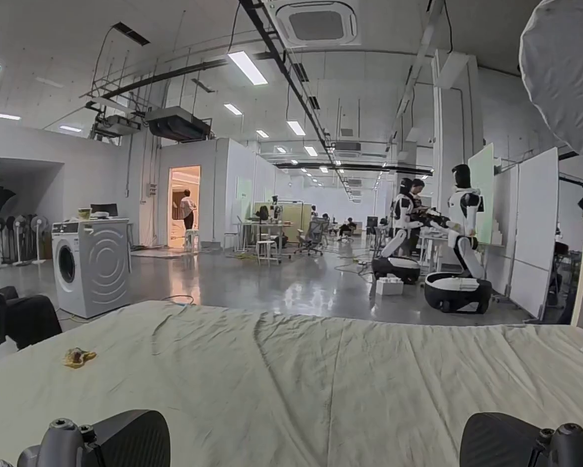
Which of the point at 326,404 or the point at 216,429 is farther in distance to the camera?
the point at 326,404

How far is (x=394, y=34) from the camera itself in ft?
15.106

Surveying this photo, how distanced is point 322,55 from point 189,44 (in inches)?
120.53

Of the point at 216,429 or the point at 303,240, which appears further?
the point at 303,240

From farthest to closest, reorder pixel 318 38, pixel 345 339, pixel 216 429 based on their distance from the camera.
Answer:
pixel 318 38 > pixel 345 339 > pixel 216 429

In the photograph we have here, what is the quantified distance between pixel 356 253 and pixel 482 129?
4140 mm

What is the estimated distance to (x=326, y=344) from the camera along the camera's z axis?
775 mm

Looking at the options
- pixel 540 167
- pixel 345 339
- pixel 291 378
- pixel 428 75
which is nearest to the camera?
pixel 291 378

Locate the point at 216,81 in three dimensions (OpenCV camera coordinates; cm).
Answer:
(-197.5, -400.3, 669.8)

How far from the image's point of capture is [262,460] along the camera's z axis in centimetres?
32.7

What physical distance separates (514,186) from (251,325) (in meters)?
3.685

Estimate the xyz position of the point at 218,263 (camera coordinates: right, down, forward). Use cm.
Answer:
(-141.6, 55.8, 535.1)

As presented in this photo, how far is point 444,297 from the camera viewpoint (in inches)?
99.69

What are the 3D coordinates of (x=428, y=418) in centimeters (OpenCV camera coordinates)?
(25.6, 34.1, 40.8)

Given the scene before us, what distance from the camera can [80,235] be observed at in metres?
1.945

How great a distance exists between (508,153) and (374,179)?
351.5 centimetres

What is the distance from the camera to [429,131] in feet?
21.751

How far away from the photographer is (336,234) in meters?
7.088

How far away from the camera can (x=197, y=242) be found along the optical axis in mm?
7174

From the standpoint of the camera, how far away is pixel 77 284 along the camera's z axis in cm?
198.2

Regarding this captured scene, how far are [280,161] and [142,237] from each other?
4.299 meters

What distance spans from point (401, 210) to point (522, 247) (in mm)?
1734
